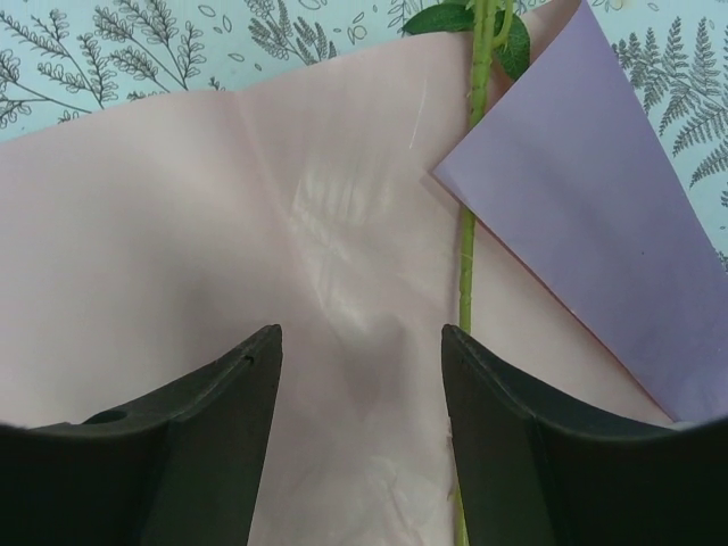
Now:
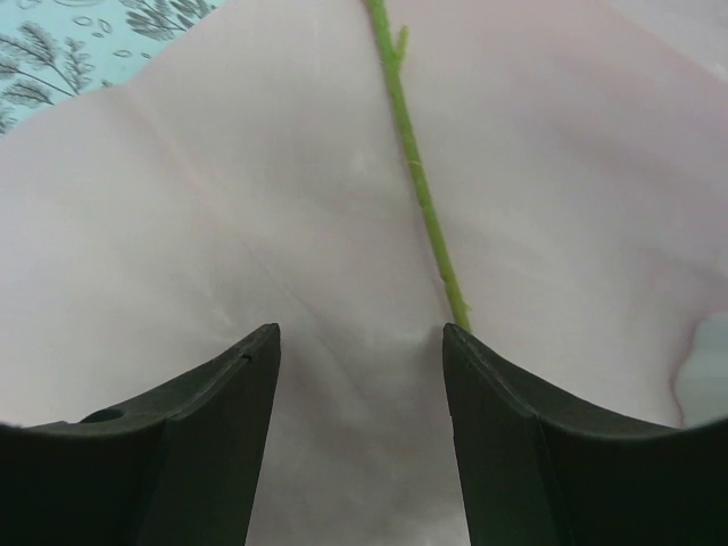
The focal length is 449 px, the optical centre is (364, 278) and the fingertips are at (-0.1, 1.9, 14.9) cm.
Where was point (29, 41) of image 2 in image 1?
[149, 11]
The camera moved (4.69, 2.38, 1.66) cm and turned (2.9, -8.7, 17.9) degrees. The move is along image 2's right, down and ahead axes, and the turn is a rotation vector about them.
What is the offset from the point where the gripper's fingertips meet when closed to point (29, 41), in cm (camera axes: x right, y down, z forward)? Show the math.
Same point in image 1: (149, 11)
Lens distortion: small
With the camera's turn undone = (149, 11) rotated by (-2.9, 8.7, -17.9) degrees = (170, 118)
Disparity in x = 170 - 29 = 141 px
Pixels from centre = 170 - 364 = -194 px
Depth = (focal length * move right - pixels from centre * move ahead) / disparity = (449 * 4.69 - (-194) * 1.66) / 141 = (2105.81 - (-322.04)) / 141 = 2427.85 / 141 = 17.2 cm
Right of the camera ≈ -13.0 cm
Down from the camera ≈ -9.2 cm
From the fingertips = (right, down, depth) - fingertips = (-13.0, -9.2, 17.2) - (-0.1, 1.9, 14.9) = (-12.9, -11.1, 2.3) cm
Between the fingers? no
